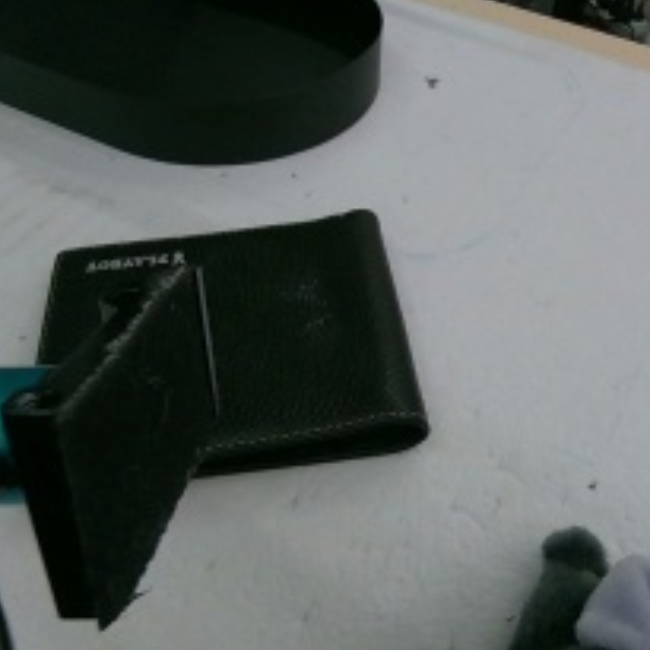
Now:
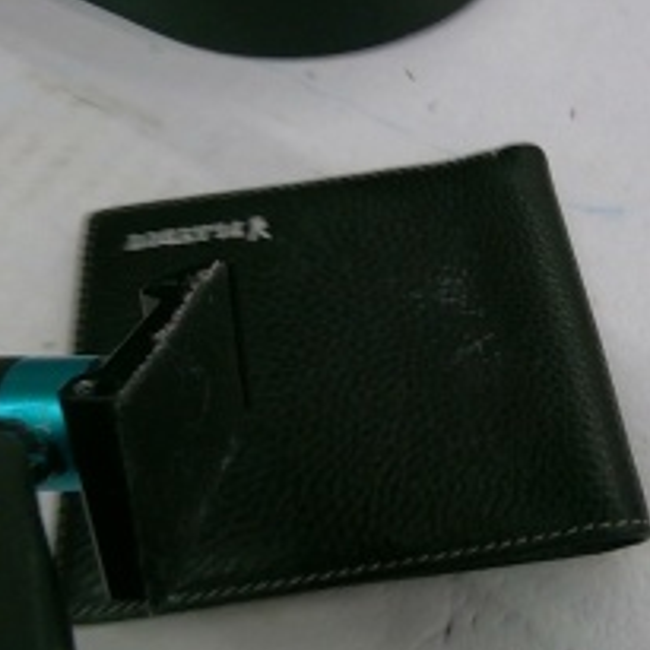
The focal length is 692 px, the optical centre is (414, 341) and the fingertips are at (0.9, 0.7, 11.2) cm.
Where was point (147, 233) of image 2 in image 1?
[102, 261]
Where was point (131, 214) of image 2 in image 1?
[90, 251]
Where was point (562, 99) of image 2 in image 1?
[399, 191]
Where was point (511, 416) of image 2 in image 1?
[338, 358]
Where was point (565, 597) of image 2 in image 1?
[376, 480]
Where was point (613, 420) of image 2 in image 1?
[405, 360]
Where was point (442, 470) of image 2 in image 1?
[289, 390]
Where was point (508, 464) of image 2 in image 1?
[333, 384]
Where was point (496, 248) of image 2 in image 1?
[337, 267]
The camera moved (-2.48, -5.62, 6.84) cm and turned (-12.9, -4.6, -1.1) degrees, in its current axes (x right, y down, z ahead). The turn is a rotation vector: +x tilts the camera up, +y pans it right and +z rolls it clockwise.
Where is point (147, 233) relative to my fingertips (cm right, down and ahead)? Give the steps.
Match in image 1: (102, 261)
Lens distortion: small
Corrected for the turn = (102, 261) rotated by (12.9, 4.6, 1.1) degrees = (155, 96)
Disparity in y = 96 - 233 = -137 px
Pixels from centre = 96 - 341 = -245 px
Depth = (focal length × move down - pixels from centre × move ahead) / disparity = (692 × (-5.62) - (-245) × 6.84) / (-137) = (-3889.04 - (-1675.8)) / (-137) = -2213.24 / (-137) = 16.2 cm
Right of the camera = (x - centre x) × depth / focal length = (147 - 414) × 16.2 / 692 = -6.3 cm
Down from the camera = (y - centre y) × depth / focal length = (233 - 341) × 16.2 / 692 = -2.5 cm
From the fingertips = (right, down, depth) - fingertips = (-6.3, -2.5, 16.2) - (0.9, 0.7, 11.2) = (-7.2, -3.2, 5.0) cm
Between the fingers? no
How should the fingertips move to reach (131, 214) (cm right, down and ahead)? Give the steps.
Match in image 1: (90, 251)
Lens distortion: small
Corrected for the turn = (90, 251) rotated by (12.9, 4.6, 1.1) degrees = (143, 85)
Disparity in y = 85 - 214 = -129 px
Pixels from centre = 85 - 341 = -256 px
Depth = (focal length × move down - pixels from centre × move ahead) / disparity = (692 × (-5.62) - (-256) × 6.84) / (-129) = (-3889.04 - (-1751.04)) / (-129) = -2138 / (-129) = 16.6 cm
Right of the camera = (x - centre x) × depth / focal length = (131 - 414) × 16.6 / 692 = -6.8 cm
Down from the camera = (y - centre y) × depth / focal length = (214 - 341) × 16.6 / 692 = -3.0 cm
From the fingertips = (right, down, depth) - fingertips = (-6.8, -3.0, 16.6) - (0.9, 0.7, 11.2) = (-7.7, -3.7, 5.4) cm
Between the fingers? no
